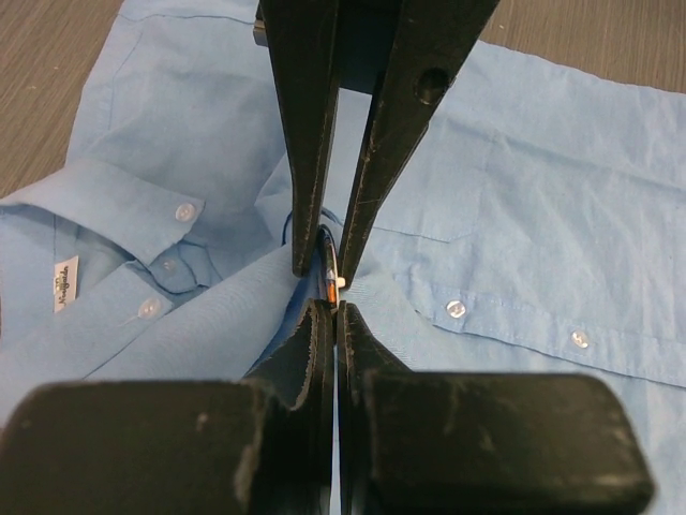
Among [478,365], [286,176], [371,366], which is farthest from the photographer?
[286,176]

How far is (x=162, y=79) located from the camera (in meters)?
0.299

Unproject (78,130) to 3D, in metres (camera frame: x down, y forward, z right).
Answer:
(-0.087, 0.280, -0.178)

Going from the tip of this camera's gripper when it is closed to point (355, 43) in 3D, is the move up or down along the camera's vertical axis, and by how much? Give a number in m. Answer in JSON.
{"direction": "up", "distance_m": 0.075}

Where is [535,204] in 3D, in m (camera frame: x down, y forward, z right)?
(-0.040, 0.299, 0.137)

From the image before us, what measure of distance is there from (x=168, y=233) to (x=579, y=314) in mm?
266

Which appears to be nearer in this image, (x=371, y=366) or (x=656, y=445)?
(x=371, y=366)

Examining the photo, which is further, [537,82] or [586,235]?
[537,82]

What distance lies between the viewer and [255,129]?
0.963 ft

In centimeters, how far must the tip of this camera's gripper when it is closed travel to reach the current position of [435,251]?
14.7

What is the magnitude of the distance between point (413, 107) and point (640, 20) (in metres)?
0.391

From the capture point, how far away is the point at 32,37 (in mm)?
302

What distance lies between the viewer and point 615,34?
0.362 m

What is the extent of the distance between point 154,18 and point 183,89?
0.071 metres

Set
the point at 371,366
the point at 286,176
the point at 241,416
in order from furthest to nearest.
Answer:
the point at 286,176 > the point at 371,366 > the point at 241,416

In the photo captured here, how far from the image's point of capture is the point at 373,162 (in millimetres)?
127

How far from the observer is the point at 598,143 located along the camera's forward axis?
32.3cm

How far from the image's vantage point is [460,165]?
30.3cm

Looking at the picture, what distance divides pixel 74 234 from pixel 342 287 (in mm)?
196

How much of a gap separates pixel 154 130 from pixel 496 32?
0.283 metres

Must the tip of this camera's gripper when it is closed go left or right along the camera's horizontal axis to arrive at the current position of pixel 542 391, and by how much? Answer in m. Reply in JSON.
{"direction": "right", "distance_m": 0.019}

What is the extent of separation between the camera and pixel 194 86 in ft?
0.984

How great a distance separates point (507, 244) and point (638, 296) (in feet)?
0.317

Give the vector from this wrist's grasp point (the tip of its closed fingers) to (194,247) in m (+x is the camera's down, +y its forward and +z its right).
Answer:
(-0.026, 0.111, -0.089)

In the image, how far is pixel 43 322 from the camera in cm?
23.6

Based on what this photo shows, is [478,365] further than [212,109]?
No

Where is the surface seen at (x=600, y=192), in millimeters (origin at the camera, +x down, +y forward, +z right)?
(-50, 308, 190)
